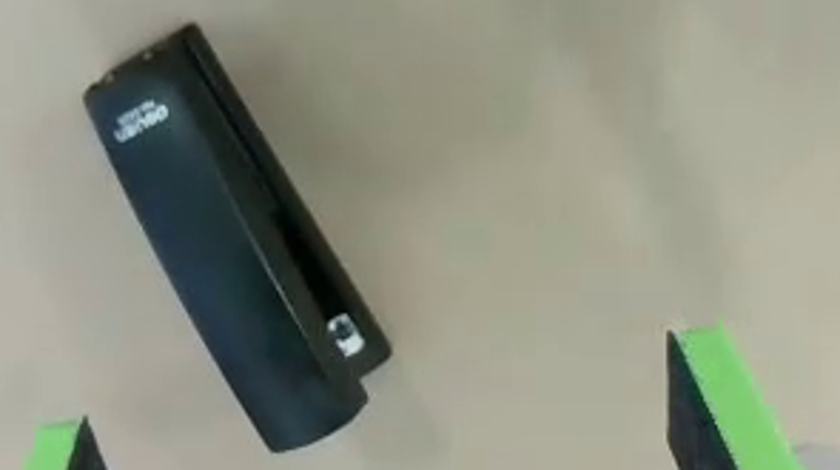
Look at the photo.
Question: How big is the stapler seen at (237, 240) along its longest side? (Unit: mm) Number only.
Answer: 109

